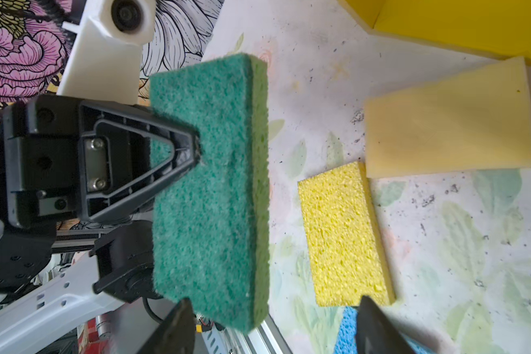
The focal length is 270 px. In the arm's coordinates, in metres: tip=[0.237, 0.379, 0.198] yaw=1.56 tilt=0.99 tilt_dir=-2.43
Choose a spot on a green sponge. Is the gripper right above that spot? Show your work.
Green sponge: at (213, 194)
Going straight down, the gripper lands at: (430, 257)
Offset right in the image ~ -0.036 m
Offset up in the image ~ 0.041 m
Image right, in the arm's axes = (cos(yaw), sin(yaw)) = (cos(1.56), sin(1.56)) = (0.011, 1.000)
Image up, in the arm's axes = (-sin(yaw), cos(yaw)) = (-1.000, 0.011)
Move = offset right * image right + offset up * image up = -0.036 * (0.011, 1.000) + 0.041 * (-1.000, 0.011) = (-0.041, -0.036) m
Goal = tip + move = (0.237, 0.379) + (-0.041, -0.036) = (0.196, 0.343) m
Length of the move = sqrt((-0.041)**2 + (-0.036)**2) = 0.055 m
Lined up (within 0.02 m)? 0.055 >= 0.02, so no
